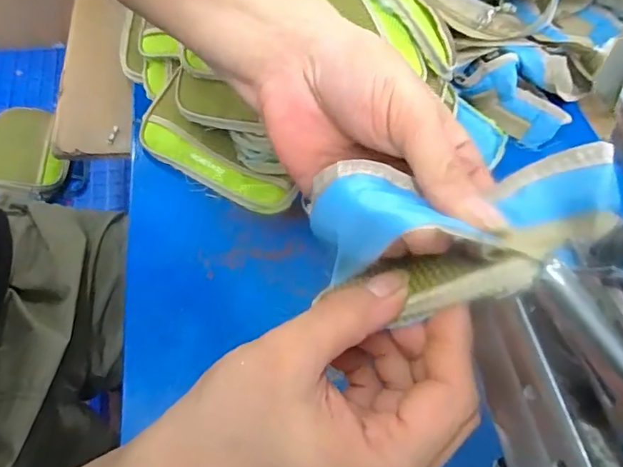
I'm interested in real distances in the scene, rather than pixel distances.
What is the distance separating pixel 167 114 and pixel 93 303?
217mm

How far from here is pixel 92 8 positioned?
68.9 centimetres

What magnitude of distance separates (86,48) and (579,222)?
0.67 m

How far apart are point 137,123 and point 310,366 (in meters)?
0.45

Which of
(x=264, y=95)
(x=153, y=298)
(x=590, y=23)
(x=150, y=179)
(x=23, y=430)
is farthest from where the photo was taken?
(x=590, y=23)

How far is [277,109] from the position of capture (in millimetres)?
252

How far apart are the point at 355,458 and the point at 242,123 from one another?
382 millimetres

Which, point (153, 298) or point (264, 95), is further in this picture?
point (153, 298)

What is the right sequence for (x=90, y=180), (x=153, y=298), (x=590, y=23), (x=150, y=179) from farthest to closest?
(x=90, y=180) > (x=590, y=23) > (x=150, y=179) > (x=153, y=298)

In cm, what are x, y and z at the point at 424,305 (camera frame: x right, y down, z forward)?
(4.7, 3.0, 22.0)

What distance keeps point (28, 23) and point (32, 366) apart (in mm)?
916

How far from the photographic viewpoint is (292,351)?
0.20m

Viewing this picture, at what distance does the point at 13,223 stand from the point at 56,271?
0.10m

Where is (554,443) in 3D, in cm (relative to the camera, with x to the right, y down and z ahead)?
(8.3, 7.3, 18.8)

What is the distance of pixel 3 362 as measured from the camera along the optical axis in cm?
41.9

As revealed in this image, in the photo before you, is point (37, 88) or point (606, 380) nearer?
point (606, 380)

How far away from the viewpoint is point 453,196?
21.3cm

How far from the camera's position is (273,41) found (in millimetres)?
248

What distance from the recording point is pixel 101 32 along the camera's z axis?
2.230 feet

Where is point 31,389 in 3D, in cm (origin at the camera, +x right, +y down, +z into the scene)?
(-23.6, 13.2, 39.7)

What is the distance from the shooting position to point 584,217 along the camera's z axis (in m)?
0.21

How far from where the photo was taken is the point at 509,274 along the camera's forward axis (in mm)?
206

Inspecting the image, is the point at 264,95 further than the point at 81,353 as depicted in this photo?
No
